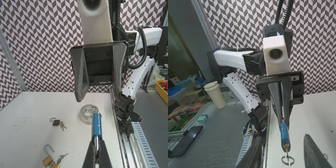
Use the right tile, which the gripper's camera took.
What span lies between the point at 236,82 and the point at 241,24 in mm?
374

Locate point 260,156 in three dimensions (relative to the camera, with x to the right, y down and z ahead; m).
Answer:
(0.008, 0.064, 0.086)

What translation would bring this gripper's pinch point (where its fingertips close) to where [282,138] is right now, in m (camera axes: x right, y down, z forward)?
(0.008, 0.006, 0.015)

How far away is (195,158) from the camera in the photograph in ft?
1.739

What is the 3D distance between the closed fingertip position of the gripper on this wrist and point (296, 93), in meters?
0.129

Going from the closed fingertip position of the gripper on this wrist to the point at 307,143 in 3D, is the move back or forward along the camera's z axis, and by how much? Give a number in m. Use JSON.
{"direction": "back", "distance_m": 0.023}

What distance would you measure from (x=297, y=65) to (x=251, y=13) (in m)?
0.423

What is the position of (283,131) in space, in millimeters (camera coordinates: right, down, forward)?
(39, 57, 110)

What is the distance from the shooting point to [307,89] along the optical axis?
2.300 ft

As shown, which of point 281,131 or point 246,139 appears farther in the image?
point 246,139

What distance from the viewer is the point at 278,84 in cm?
16.7

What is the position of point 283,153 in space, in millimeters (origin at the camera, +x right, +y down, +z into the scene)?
(133, 287, 377)

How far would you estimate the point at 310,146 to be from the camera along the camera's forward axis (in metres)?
0.060

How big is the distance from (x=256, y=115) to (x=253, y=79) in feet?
1.169

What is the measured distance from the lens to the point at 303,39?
56.4 centimetres

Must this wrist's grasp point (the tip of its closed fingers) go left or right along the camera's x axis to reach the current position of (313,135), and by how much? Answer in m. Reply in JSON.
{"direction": "right", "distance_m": 0.263}

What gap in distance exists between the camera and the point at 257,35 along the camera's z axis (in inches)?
25.15

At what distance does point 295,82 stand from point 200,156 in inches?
23.15

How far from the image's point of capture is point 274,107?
183 mm

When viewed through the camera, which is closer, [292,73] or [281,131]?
[281,131]

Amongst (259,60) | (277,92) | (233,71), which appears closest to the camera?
(277,92)

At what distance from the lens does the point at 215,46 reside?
720 mm

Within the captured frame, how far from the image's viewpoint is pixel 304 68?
2.098 feet

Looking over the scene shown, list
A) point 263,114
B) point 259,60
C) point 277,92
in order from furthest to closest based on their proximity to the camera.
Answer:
point 263,114 → point 259,60 → point 277,92

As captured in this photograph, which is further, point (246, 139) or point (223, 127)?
point (223, 127)

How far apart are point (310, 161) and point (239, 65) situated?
0.323m

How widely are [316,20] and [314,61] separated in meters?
0.241
